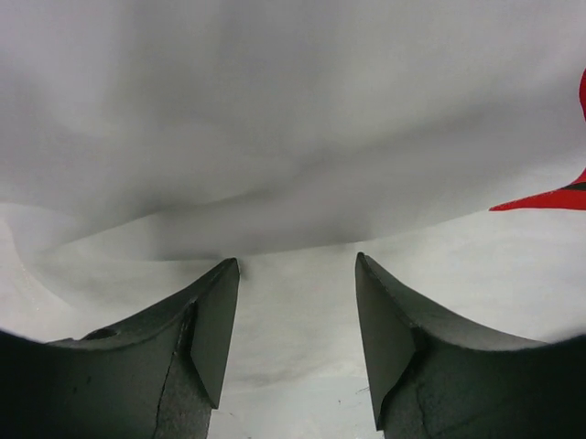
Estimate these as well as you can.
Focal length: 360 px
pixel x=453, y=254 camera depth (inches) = 7
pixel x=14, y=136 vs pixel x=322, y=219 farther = pixel x=322, y=219
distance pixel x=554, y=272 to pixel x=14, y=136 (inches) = 10
